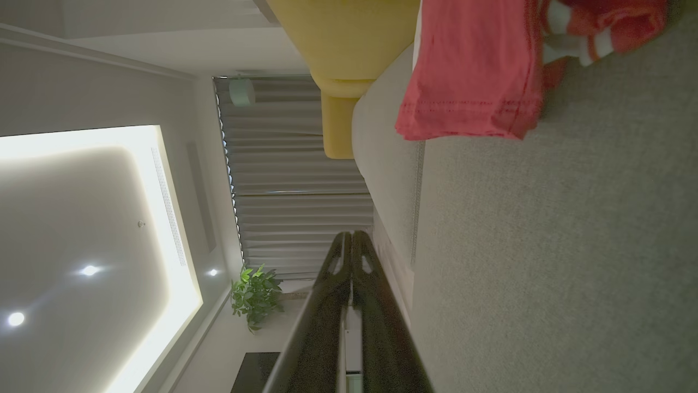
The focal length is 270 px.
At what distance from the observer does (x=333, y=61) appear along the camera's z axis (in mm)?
949

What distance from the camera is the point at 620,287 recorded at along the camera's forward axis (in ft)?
0.379

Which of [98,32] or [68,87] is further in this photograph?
[68,87]

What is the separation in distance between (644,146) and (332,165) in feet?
12.272

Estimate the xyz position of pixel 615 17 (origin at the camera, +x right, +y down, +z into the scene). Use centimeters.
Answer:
(10.4, -7.9, 9.7)

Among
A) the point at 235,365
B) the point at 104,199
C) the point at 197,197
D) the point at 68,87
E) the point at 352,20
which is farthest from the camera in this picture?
the point at 197,197

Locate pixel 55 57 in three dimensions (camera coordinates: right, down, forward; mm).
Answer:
(-2008, -1099, 1695)

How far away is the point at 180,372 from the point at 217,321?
0.765 metres

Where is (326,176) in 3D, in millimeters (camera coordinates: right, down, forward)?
(-321, -602, 3804)

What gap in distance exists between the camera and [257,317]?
11.200 feet

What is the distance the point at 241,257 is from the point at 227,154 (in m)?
1.552

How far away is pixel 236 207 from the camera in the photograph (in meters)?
3.919

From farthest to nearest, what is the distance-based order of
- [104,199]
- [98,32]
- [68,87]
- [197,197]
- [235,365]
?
[197,197]
[235,365]
[104,199]
[68,87]
[98,32]

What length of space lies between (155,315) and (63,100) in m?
2.184

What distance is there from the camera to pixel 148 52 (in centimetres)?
198.5

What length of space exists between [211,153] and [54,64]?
1.926 m

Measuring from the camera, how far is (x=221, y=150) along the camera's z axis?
360.6 cm

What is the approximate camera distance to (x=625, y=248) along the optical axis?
0.114 m

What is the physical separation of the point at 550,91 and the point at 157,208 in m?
3.514

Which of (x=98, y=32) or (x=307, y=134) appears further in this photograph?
(x=307, y=134)

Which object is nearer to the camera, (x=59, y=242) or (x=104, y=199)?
(x=59, y=242)

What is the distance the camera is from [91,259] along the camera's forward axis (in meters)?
2.159

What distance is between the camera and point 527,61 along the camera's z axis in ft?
0.378
